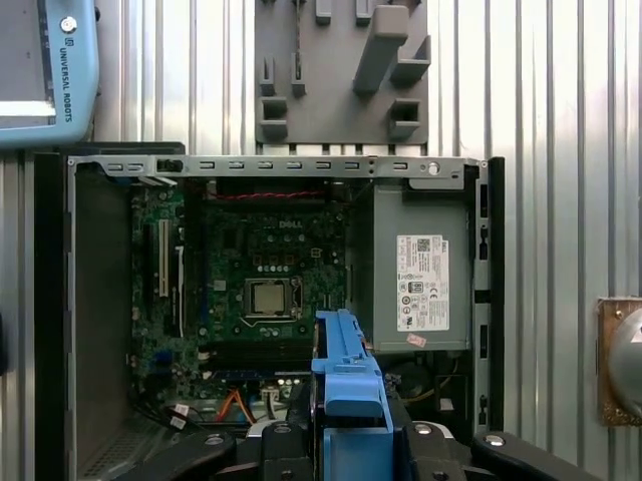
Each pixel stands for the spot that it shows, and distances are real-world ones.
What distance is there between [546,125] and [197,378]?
0.517 m

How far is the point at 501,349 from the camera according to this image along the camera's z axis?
0.310m

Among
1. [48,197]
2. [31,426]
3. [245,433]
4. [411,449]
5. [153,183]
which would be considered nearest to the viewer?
[411,449]

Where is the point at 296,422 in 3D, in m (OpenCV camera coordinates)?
(-0.007, 0.053, 0.119)

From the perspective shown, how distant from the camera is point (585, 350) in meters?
0.488

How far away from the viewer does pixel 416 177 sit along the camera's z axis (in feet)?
1.014

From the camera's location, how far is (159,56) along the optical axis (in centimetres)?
46.5

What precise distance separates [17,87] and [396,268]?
1.476 feet

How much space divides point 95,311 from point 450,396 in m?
0.317

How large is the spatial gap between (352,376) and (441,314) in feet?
0.678

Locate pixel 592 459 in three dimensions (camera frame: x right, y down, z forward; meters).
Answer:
(0.338, 0.268, 0.489)

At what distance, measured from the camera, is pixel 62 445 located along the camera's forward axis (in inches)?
11.64

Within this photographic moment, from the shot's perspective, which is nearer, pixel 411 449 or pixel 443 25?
pixel 411 449

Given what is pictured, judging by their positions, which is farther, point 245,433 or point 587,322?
point 587,322

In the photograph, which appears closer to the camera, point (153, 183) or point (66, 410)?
point (66, 410)

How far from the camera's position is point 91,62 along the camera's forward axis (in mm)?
424

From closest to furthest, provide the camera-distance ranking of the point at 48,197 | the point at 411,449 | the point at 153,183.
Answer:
the point at 411,449
the point at 48,197
the point at 153,183

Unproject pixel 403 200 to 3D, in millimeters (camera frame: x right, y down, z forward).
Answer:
(67, -36, 321)

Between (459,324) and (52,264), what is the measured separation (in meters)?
0.320

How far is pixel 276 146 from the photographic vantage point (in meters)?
0.469

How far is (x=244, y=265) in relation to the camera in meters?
0.455

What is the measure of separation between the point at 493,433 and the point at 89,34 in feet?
1.693

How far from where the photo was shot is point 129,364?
1.436 feet
